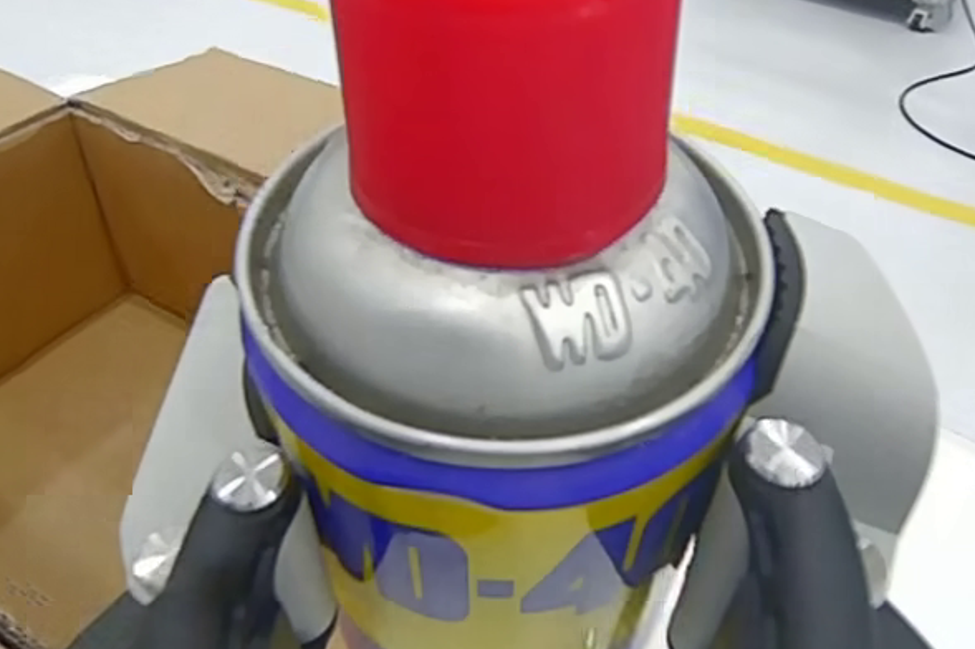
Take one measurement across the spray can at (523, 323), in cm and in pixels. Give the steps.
Real size ≈ 5.7 cm
Endpoints: (247, 362), (771, 290)
Size in the image = √((771 − 247)² + (362 − 290)²) = 529 px
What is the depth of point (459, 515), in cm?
8.2
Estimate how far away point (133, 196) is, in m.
0.498
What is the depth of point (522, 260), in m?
0.075
